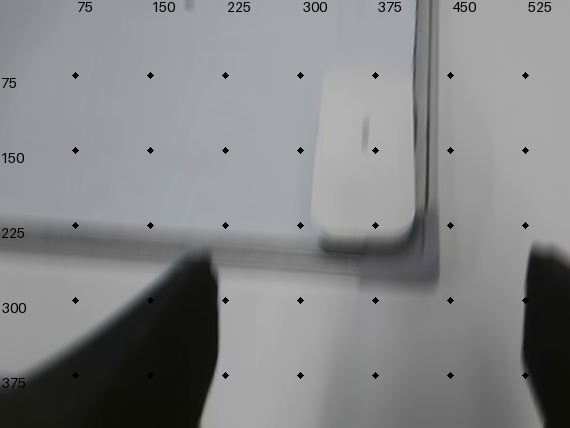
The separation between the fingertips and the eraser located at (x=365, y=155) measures 240 millimeters.
